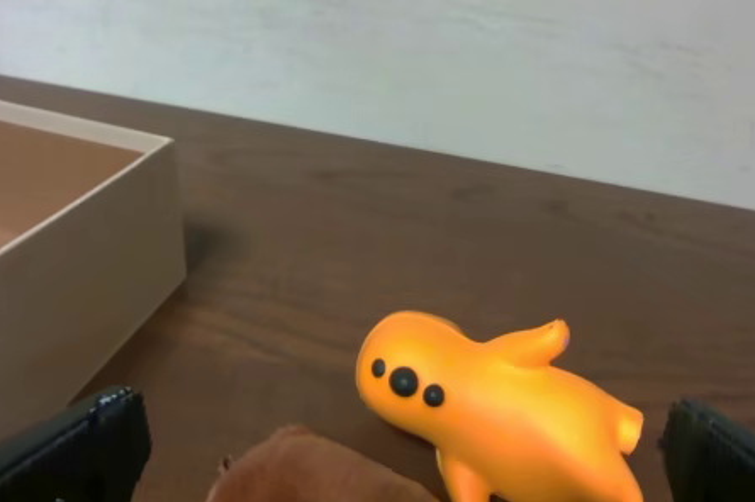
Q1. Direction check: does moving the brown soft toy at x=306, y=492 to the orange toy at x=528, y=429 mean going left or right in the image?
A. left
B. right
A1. B. right

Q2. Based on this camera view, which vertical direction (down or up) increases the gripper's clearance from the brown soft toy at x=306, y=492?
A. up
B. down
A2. A. up

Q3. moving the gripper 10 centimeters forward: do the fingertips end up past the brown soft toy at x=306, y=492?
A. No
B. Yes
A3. B. Yes

